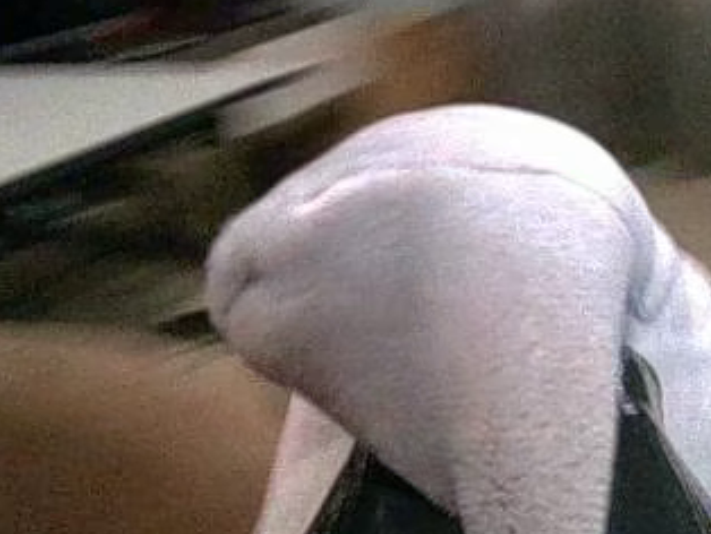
What's the camera depth reading for the surface at (537, 440), in centimeters? Format: JSON

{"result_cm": 6.0}

Along the viewing direction, how far away is the pillow at (469, 295), in centimeters? Format: JSON

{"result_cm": 6.3}

What is the direct line distance between the surface at (338, 336) and the pillow at (469, 295), in centimeters? Format: JSON

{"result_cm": 1.1}

